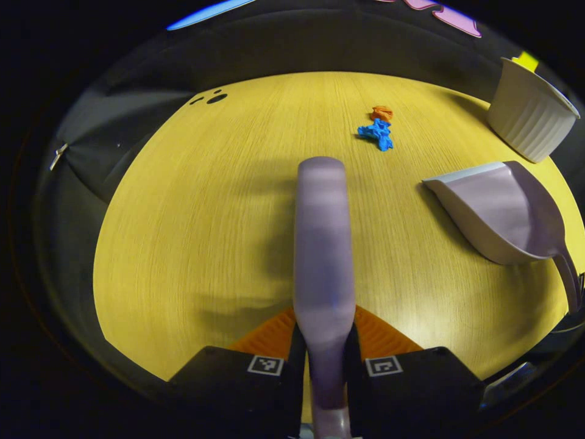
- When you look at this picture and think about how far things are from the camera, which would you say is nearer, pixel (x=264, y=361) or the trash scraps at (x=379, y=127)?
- pixel (x=264, y=361)
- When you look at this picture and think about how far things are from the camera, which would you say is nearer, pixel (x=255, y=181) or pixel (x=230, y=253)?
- pixel (x=230, y=253)
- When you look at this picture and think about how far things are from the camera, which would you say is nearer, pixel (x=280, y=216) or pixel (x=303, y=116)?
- pixel (x=280, y=216)
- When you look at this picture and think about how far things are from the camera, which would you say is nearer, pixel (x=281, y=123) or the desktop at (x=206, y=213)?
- the desktop at (x=206, y=213)
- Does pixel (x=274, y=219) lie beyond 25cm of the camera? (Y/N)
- N
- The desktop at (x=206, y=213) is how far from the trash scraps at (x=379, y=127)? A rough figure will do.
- 24cm
